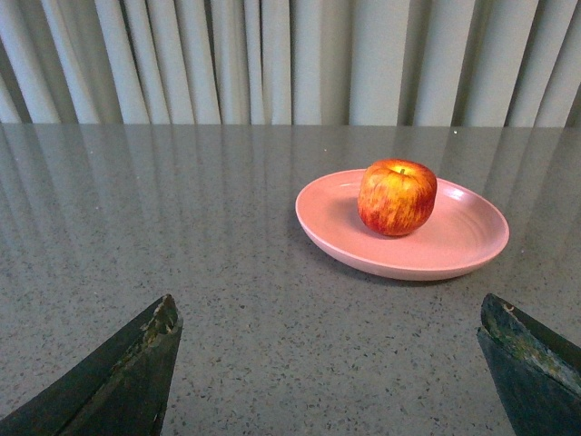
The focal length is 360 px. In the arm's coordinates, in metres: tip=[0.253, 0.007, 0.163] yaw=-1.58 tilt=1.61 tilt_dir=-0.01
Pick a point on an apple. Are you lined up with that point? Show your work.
Apple: at (397, 197)
Where the gripper would land if lowered vertically: below the picture
Gap right in the picture ≈ 0.083 m
Gap up in the picture ≈ 0.202 m
Picture right, in the arm's axes = (cos(yaw), sin(yaw)) = (cos(-1.58), sin(-1.58)) = (-0.009, -1.000)
Picture up, in the arm's axes = (-sin(yaw), cos(yaw)) = (1.000, -0.009)
Move = gap right * picture right + gap up * picture up = 0.083 * (-0.009, -1.000) + 0.202 * (1.000, -0.009) = (0.201, -0.085) m
New position = tip + move = (0.253, 0.007) + (0.201, -0.085) = (0.454, -0.078) m
Distance to move = sqrt(0.201^2 + (-0.085)^2) = 0.218 m
Lined up (within 0.02 m)? 0.218 >= 0.02, so no
